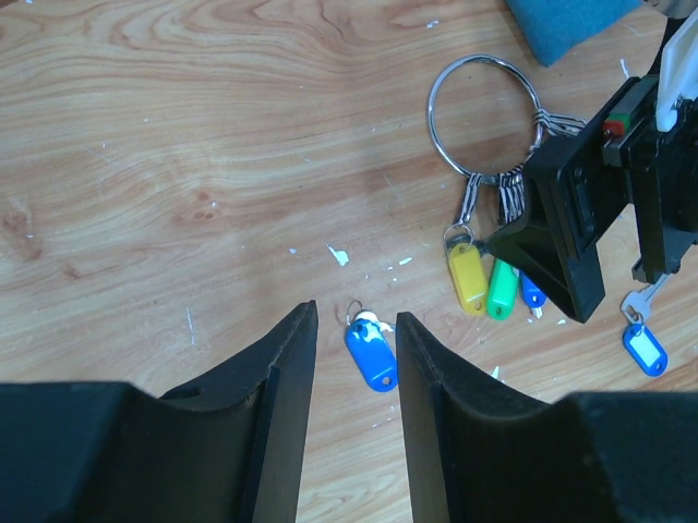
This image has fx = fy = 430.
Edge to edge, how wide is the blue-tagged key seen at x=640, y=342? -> 2.3 cm
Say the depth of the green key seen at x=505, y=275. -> 28.0 cm
